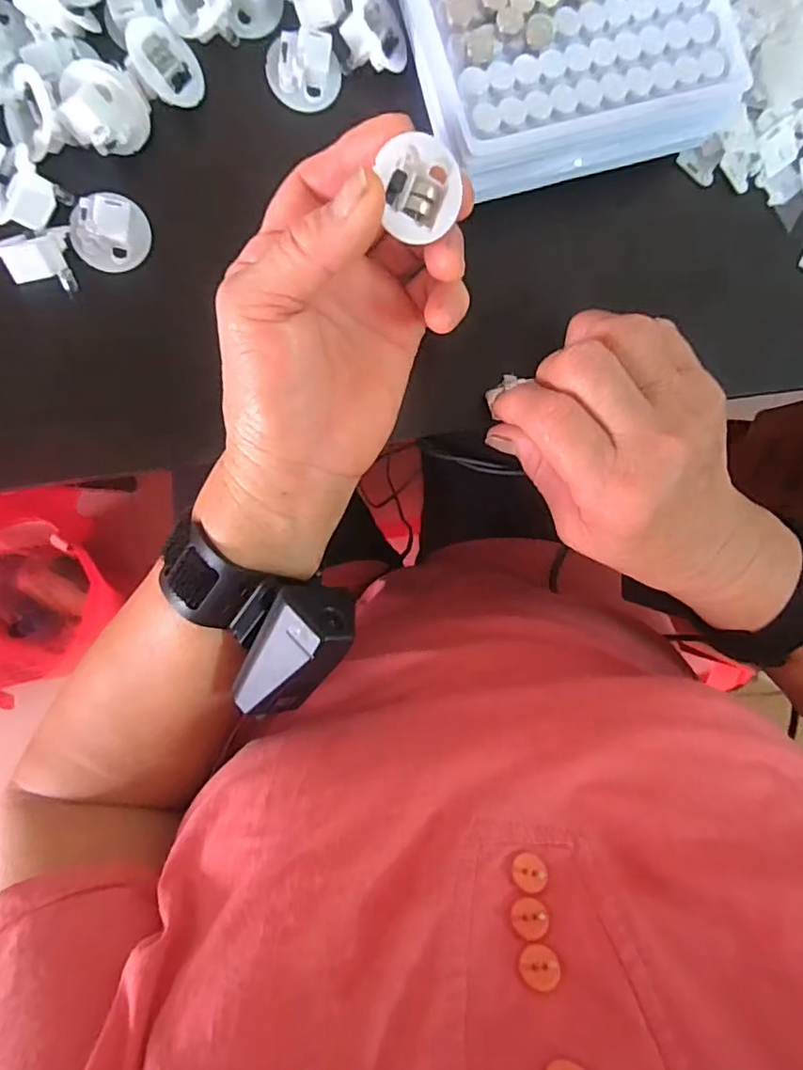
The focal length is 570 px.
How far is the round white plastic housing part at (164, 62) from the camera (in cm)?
24.9
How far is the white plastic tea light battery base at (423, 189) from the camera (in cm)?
20.3
